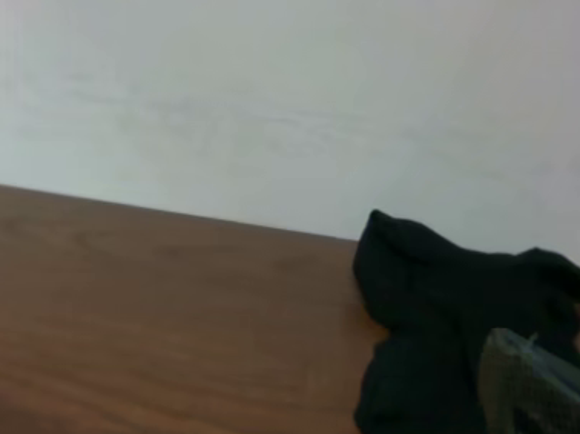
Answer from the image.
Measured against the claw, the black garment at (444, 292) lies right.
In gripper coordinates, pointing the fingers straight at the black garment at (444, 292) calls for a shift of 195 millimeters to the right and 213 millimeters down.
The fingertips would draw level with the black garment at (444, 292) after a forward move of 309 millimeters.
